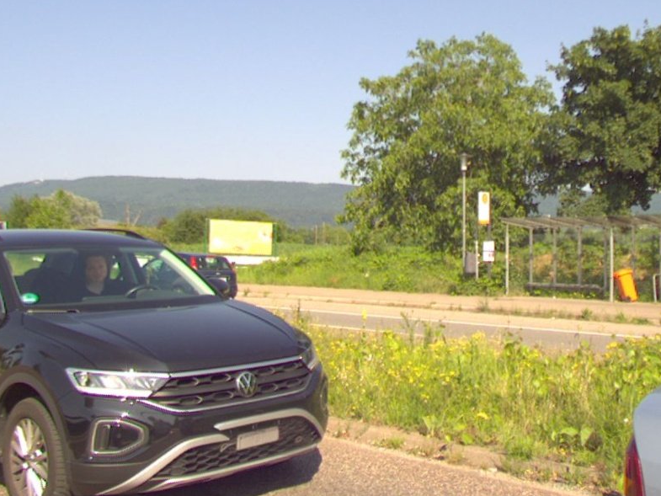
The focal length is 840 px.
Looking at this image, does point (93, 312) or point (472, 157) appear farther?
point (472, 157)

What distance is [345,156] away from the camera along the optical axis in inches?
1500

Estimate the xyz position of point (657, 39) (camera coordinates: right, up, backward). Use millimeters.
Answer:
(12576, 7760, -31009)

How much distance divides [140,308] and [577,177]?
29.7 m

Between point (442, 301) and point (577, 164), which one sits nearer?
point (442, 301)

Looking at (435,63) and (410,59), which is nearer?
(435,63)

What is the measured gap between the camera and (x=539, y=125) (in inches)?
1248

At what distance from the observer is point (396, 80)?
123 ft

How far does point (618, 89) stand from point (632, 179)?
14.0 ft

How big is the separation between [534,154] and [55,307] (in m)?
28.6

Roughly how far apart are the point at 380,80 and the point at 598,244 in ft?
38.6

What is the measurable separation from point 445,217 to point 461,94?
5.10 meters

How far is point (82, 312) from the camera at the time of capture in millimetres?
5239

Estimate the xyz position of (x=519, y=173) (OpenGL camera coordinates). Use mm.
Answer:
(7736, 2961, -33616)

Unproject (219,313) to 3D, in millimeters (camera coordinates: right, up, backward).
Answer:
(-671, -395, -5297)

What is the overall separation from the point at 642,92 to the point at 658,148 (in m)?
2.25

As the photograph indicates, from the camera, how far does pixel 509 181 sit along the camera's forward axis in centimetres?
3385

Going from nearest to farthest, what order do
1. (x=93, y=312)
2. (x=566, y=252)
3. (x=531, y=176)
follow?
(x=93, y=312) < (x=566, y=252) < (x=531, y=176)

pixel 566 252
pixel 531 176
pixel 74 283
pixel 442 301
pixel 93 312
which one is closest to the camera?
pixel 93 312

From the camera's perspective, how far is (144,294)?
6486mm

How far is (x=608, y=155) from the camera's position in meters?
30.5

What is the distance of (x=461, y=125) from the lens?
32.6m

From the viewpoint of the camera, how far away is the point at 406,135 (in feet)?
118
